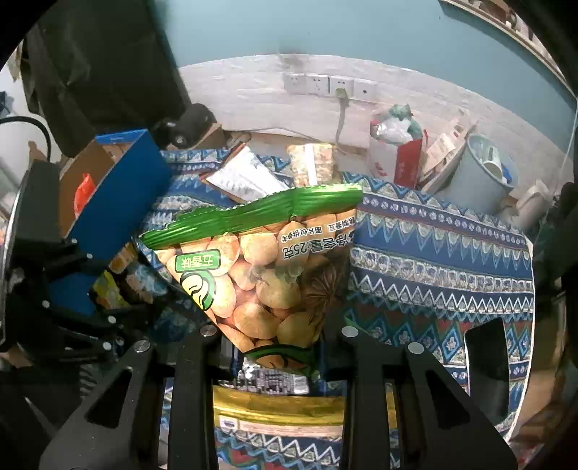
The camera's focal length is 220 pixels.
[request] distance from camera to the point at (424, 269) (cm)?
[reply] 23.9 centimetres
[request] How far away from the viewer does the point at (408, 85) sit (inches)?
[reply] 20.5 inches
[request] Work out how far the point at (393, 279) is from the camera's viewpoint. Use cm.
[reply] 24.3 centimetres
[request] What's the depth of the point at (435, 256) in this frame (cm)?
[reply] 24.0 centimetres
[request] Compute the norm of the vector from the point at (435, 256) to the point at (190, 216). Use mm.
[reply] 288 millimetres
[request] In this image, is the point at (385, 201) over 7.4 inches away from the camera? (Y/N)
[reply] Y
